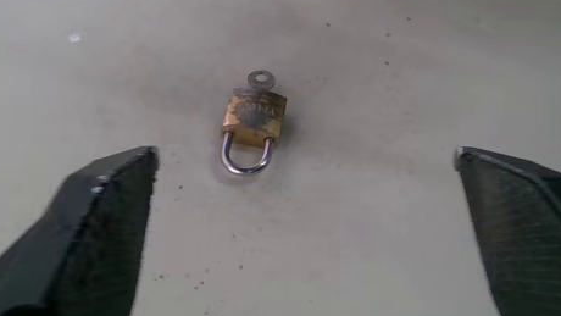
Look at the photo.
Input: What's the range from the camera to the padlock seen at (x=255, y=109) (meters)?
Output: 0.194 meters
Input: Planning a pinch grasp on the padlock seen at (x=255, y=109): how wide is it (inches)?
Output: 0.9 inches
